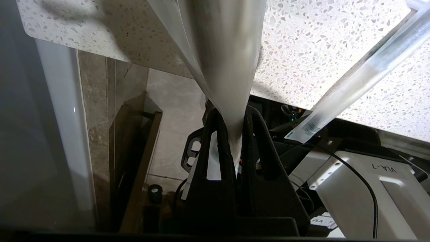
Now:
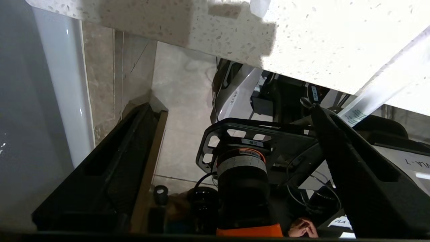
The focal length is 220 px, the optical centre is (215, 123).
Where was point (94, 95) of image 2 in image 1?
[88, 100]
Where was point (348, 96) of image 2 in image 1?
[306, 111]
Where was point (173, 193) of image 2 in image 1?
[169, 192]
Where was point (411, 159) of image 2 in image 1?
[378, 163]
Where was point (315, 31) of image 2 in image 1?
[270, 59]
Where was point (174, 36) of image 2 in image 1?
[151, 61]
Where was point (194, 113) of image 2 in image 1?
[187, 114]
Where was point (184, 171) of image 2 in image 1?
[178, 171]
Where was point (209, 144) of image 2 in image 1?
[192, 148]
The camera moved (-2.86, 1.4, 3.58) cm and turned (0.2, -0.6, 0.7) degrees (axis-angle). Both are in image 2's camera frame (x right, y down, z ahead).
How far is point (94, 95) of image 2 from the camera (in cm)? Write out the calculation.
Match in image 1: (88, 100)
Lens distortion: small
With the camera's turn undone = (88, 100) rotated by (-0.2, 0.6, -0.7) degrees = (91, 102)
Shift in y = 102 - 95 = 7 px, too small to triangulate
Depth by eye: about 48.2 cm
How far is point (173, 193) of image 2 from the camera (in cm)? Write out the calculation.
Match in image 1: (169, 192)
Lens distortion: small
With the camera's turn undone = (169, 192) rotated by (-0.2, 0.6, -0.7) degrees = (172, 193)
Shift in x = 172 - 173 = -1 px, too small to triangulate
Depth by eye: about 164.5 cm
